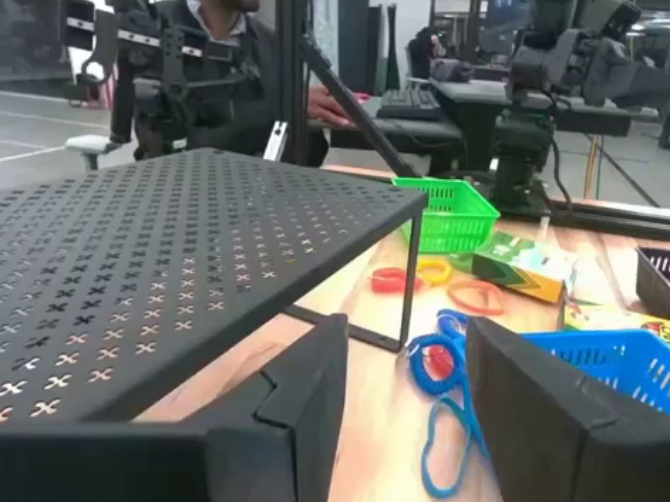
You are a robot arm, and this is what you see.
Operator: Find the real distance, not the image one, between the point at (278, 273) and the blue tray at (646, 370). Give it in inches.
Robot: 10.9
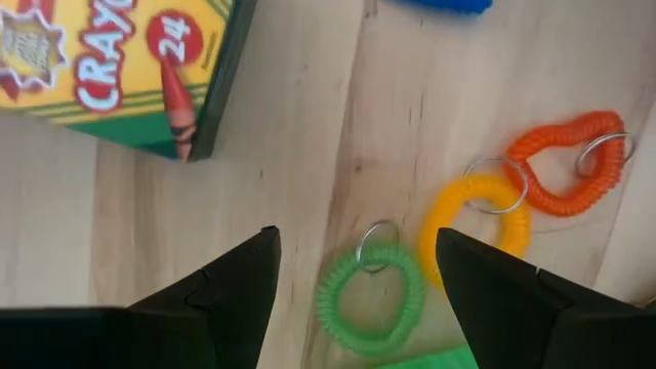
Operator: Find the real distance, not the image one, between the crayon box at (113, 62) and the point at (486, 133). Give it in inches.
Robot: 5.4
